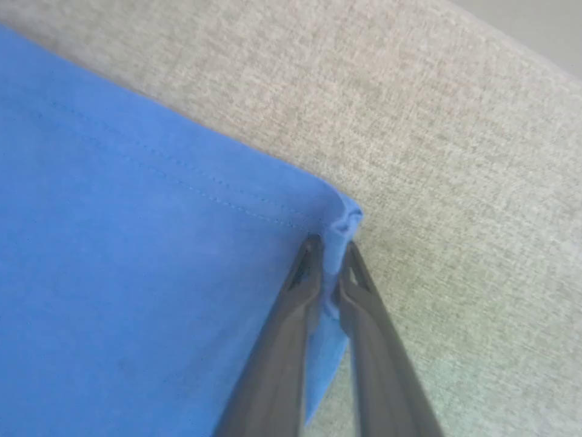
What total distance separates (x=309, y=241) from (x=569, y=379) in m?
0.10

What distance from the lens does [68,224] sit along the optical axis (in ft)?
0.35

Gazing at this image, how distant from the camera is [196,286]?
4.13 inches

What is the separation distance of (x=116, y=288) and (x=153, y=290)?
13 millimetres

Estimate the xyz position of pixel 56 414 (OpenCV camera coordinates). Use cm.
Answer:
(-7.8, 6.5, 10.2)

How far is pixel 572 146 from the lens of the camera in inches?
3.68

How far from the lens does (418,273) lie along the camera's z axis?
0.323 feet

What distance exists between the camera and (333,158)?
101 millimetres

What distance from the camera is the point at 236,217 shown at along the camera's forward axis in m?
0.10

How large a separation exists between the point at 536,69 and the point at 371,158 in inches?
2.61

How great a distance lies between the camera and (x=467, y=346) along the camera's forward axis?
97mm

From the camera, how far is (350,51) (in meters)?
0.10

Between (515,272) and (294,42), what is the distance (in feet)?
0.36

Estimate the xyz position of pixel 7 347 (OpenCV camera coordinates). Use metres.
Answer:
(-0.093, 0.042, 0.102)
